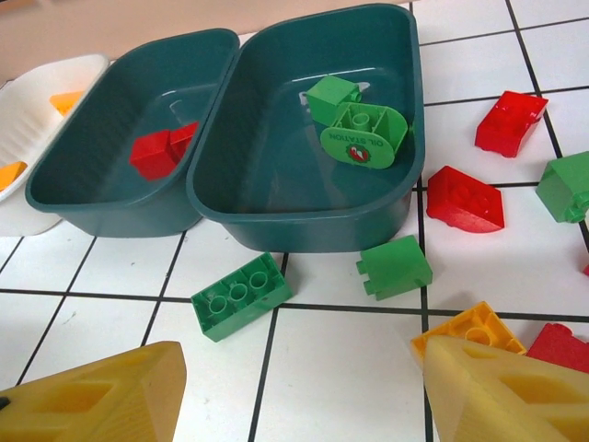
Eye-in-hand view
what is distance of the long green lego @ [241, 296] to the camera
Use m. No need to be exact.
0.26

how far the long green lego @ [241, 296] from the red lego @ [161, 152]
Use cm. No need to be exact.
17

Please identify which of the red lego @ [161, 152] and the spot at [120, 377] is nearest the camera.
spot at [120, 377]

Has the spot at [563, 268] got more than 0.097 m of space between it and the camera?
yes

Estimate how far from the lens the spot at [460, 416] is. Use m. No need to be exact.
0.07

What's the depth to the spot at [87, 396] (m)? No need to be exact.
0.07

